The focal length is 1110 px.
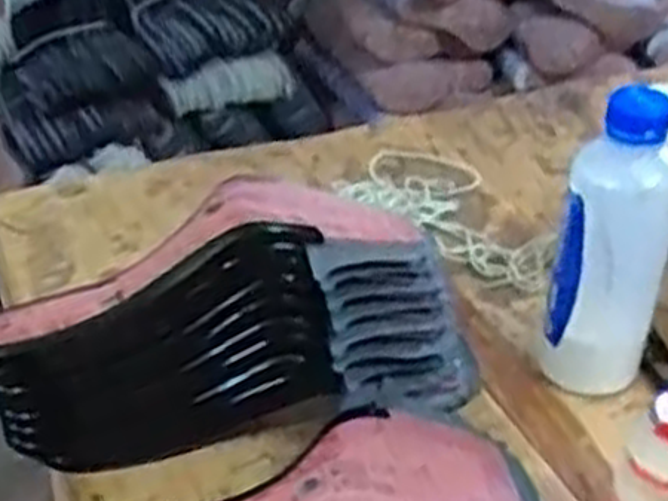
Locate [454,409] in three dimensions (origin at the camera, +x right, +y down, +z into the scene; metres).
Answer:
(0.068, 0.090, 0.629)

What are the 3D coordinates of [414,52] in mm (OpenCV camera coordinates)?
(148, -362, 2071)

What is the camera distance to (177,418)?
0.57 meters

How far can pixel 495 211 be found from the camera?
2.636 feet

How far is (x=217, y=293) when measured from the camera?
54.5 cm

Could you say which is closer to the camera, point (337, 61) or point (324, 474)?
point (324, 474)

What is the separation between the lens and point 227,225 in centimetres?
54.7

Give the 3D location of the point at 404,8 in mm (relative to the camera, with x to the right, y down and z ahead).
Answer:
(122, -420, 1966)

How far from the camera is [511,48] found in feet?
6.84

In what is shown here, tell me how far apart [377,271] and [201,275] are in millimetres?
89

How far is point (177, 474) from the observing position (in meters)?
0.58

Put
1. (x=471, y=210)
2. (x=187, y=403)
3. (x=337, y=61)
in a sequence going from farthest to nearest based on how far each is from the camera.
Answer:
(x=337, y=61), (x=471, y=210), (x=187, y=403)

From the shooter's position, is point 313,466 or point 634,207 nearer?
point 313,466

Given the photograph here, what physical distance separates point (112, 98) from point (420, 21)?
0.56 meters

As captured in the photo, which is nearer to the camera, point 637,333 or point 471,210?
point 637,333

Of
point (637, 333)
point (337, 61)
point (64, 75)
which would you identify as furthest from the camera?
point (337, 61)

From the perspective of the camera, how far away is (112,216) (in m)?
0.78

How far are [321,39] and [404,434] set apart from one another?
165.2 cm

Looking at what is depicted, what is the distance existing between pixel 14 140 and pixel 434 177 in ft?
3.97

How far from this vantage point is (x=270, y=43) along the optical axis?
79.26 inches

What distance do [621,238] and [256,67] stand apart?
1428mm

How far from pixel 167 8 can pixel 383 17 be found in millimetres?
379

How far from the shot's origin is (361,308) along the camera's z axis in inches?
21.91
